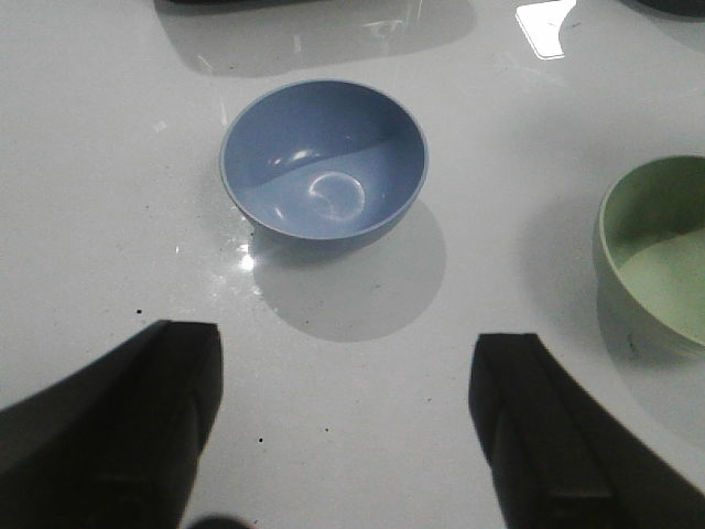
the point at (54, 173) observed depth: 0.415 metres
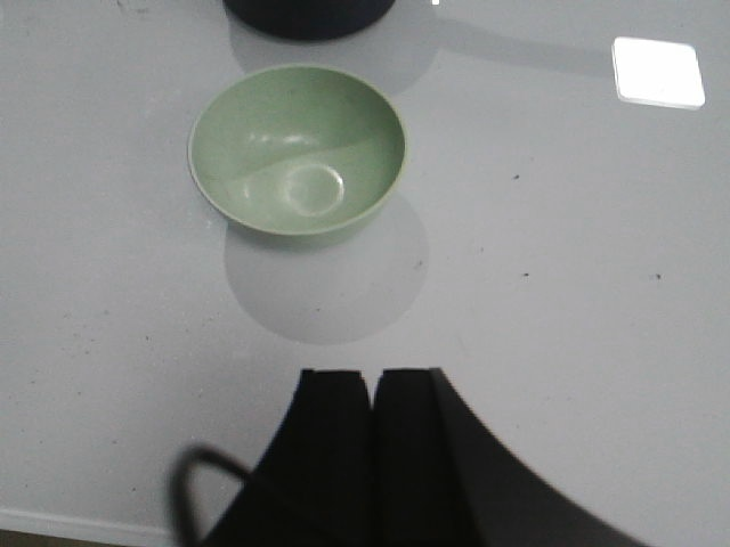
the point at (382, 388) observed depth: 0.109 metres
